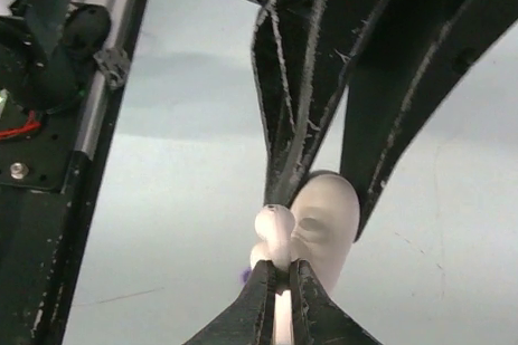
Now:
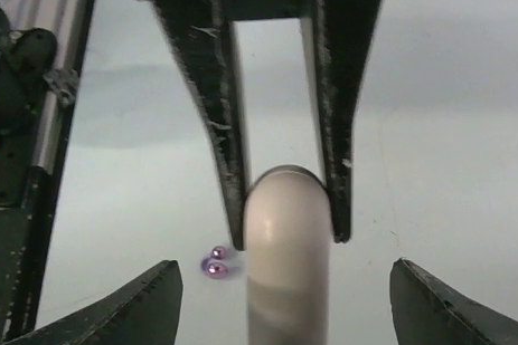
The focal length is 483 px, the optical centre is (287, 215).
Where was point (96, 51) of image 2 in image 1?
[150, 34]
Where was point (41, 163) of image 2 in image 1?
[84, 148]
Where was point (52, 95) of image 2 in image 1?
[100, 76]
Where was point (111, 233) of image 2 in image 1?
[152, 232]
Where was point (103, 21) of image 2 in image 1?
[159, 2]
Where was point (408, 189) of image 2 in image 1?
[459, 221]
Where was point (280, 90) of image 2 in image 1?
hidden
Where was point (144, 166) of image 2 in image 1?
[191, 165]
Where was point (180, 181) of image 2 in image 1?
[227, 185]
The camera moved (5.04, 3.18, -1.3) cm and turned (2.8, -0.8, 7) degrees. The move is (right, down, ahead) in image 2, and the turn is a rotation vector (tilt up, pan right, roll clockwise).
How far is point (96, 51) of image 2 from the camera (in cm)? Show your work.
Same point in image 1: (150, 34)
Lens distortion: small
Corrected for the turn = (150, 34) rotated by (-2.8, 0.8, -7) degrees = (140, 78)
Parallax in x = 140 - 96 = 44 px
Pixels from centre = 140 - 287 = -147 px
Depth = (focal length * move right - pixels from centre * move ahead) / parallax = (483 * 5.04 - (-147) * (-1.3)) / 44 = (2434.32 - 191.1) / 44 = 2243.22 / 44 = 51.0 cm
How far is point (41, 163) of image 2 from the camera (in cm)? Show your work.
Same point in image 1: (84, 148)
Lens distortion: small
Corrected for the turn = (84, 148) rotated by (-2.8, 0.8, -7) degrees = (88, 197)
Parallax in x = 88 - 41 = 47 px
Pixels from centre = 88 - 287 = -199 px
Depth = (focal length * move right - pixels from centre * move ahead) / parallax = (483 * 5.04 - (-199) * (-1.3)) / 47 = (2434.32 - 258.7) / 47 = 2175.62 / 47 = 46.3 cm
